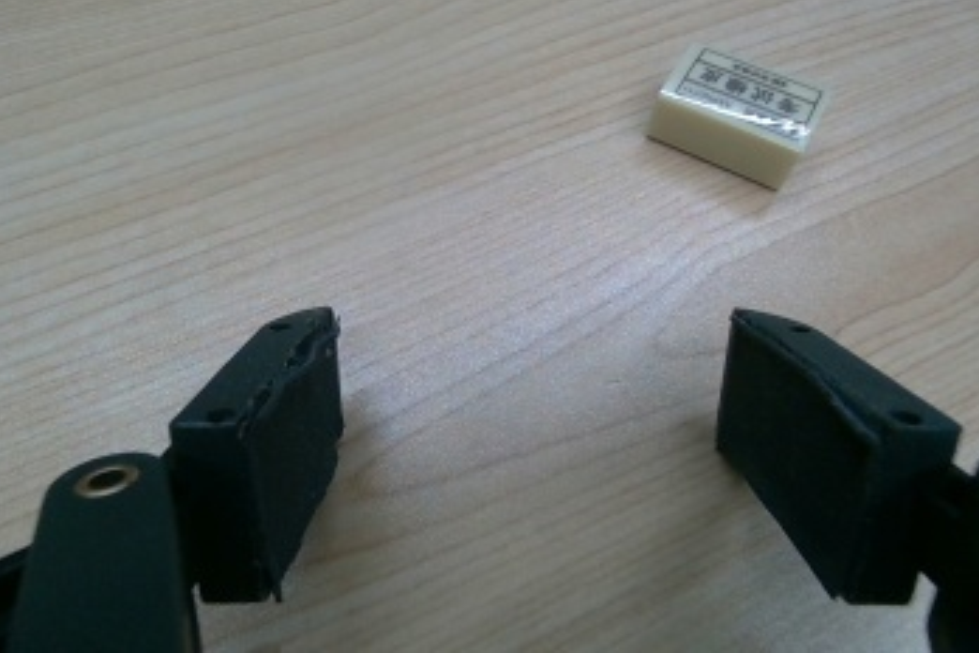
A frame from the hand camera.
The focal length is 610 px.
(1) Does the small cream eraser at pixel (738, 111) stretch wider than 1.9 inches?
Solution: No.
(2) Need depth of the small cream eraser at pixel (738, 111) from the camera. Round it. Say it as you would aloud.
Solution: Five inches.
